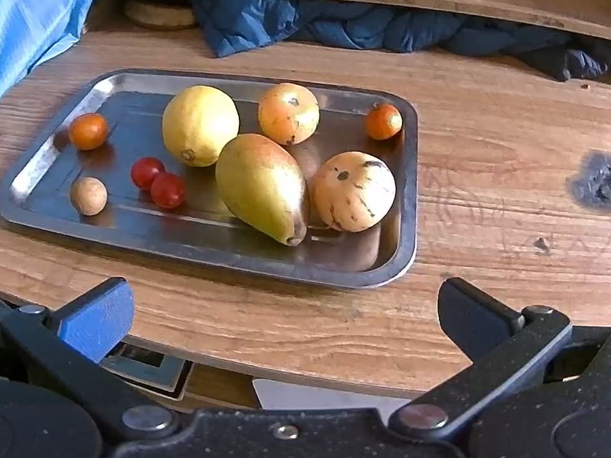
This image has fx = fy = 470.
1. A speaker who always confuses left and right asks for 'the left one' of the pear and the small brown round fruit @ (89, 194) in this picture. Which do they actually want, the pear or the small brown round fruit @ (89, 194)?
The pear
2. Which side of the frame, left or right, is free of the metal tray @ (41, 169)?
Right
3. Someone behind the camera is looking at the small tangerine @ (383, 121). Which way should they turn their head to see the small brown round fruit @ (89, 194), left or right?
Left
4. Which direction word would mislead someone about where the pear is relative to the small tangerine @ (383, 121), right or left?
Right
